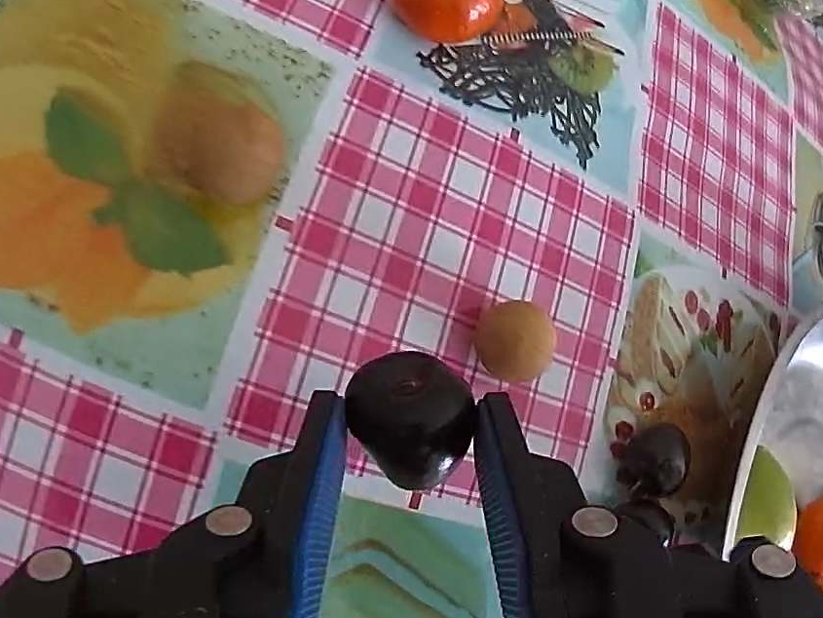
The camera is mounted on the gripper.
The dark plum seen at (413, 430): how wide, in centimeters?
It's about 2.9 cm across.
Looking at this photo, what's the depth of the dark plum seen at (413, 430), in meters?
Somewhere near 0.117 m.
